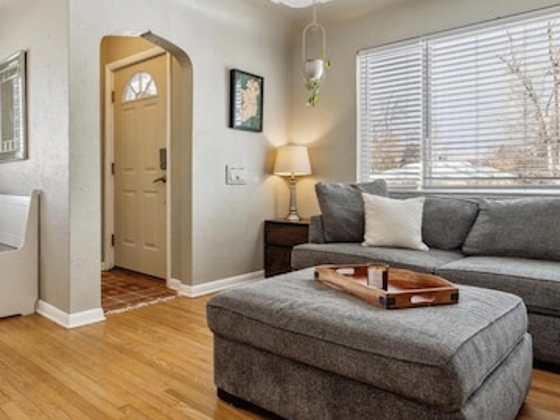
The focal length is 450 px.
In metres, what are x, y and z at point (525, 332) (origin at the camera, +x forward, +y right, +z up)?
(1.99, 0.93, -0.47)

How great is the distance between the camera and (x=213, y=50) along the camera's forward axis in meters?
3.73

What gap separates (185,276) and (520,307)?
2.42 meters

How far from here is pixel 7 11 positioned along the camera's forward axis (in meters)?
3.21

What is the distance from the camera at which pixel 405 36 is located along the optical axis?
3.94 meters

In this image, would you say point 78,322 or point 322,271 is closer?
point 322,271

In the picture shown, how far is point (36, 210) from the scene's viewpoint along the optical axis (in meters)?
2.90

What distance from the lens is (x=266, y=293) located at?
6.04ft

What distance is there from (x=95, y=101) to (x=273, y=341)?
6.67ft

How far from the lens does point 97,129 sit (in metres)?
2.82

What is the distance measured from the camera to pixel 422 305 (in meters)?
1.74

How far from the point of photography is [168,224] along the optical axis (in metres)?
3.82

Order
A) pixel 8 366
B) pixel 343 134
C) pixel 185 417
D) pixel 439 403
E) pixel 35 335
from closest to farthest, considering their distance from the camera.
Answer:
pixel 439 403 → pixel 185 417 → pixel 8 366 → pixel 35 335 → pixel 343 134

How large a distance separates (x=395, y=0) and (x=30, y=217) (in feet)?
11.2

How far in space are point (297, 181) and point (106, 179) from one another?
1985 millimetres

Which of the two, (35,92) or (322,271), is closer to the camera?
(322,271)

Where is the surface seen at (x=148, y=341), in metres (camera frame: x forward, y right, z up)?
(2.55, -0.78, -0.77)

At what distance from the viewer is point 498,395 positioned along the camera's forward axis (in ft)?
5.41

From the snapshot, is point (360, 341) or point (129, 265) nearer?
point (360, 341)

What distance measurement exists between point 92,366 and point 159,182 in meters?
2.16

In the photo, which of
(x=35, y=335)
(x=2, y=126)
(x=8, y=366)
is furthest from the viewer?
(x=2, y=126)

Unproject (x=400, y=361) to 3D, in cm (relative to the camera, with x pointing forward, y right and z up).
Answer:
(143, 34, -45)

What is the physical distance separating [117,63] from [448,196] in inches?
130
